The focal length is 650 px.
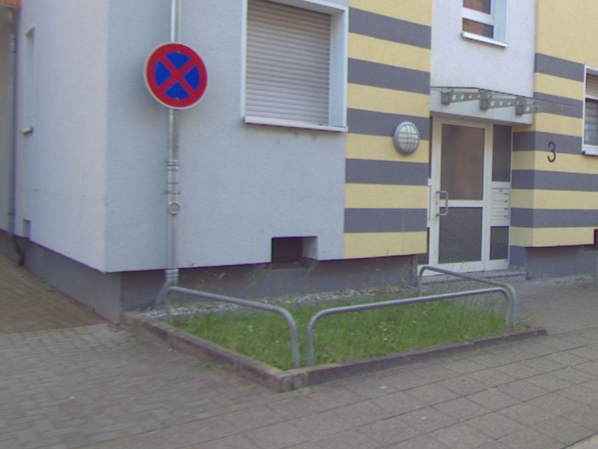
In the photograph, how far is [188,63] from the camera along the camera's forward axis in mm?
6353

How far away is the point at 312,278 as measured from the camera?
7589mm

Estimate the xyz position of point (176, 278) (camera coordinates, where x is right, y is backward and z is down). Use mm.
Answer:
(-1169, -6770, 509)

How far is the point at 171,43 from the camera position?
6.27 metres

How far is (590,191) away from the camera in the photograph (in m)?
9.87

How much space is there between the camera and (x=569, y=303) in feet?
24.3

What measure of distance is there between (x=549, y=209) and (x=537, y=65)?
2065 mm

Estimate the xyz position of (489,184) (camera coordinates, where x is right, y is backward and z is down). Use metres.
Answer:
(2.80, -9.31, -0.56)

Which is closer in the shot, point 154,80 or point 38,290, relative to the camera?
point 154,80

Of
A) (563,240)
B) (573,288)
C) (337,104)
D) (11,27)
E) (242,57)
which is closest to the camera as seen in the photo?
(242,57)

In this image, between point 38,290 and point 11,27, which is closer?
point 38,290

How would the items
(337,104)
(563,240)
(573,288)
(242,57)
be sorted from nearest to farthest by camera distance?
(242,57)
(337,104)
(573,288)
(563,240)

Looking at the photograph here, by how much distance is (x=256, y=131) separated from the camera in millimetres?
6952

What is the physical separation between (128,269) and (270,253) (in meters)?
1.56

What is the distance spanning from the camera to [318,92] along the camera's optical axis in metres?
7.62

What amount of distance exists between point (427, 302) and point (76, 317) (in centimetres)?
342

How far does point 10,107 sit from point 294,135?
5.13m

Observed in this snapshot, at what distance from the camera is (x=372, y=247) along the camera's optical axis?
777 centimetres

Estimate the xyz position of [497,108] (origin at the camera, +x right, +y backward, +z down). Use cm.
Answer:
(276, -879, -155)

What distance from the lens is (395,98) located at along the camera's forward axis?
25.7 ft

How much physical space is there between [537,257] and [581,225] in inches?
40.0

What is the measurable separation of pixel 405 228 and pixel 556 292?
219 centimetres
